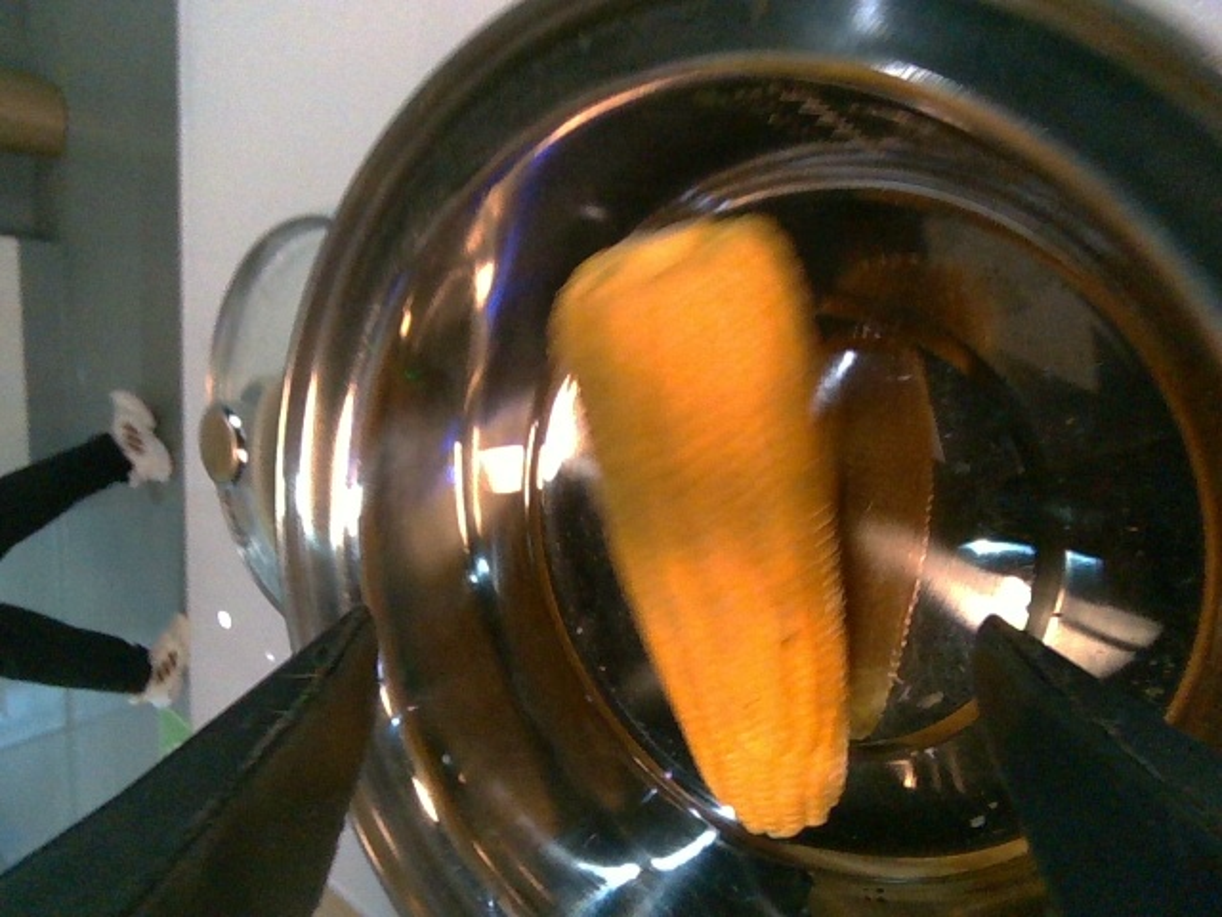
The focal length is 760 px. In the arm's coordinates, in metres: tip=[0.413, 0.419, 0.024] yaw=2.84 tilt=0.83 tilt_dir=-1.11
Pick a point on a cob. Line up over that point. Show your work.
Cob: pixel (718, 572)
Spot straight below the gripper: (917, 572)
Offset right in the image ≈ -0.023 m
Offset up in the image ≈ 0.003 m
Image right, in the arm's axes = (cos(yaw), sin(yaw)) = (cos(2.84), sin(2.84)) = (-0.955, 0.297)
Image up, in the arm's axes = (-sin(yaw), cos(yaw)) = (-0.297, -0.955)
Move = offset right * image right + offset up * image up = -0.023 * (-0.955, 0.297) + 0.003 * (-0.297, -0.955) = (0.021, -0.010) m
New position = tip + move = (0.413, 0.419) + (0.021, -0.010) = (0.434, 0.409) m
Length of the move = sqrt(0.021^2 + (-0.010)^2) = 0.023 m
Lined up to begin with (within 0.02 m)? 0.023 >= 0.02, so no
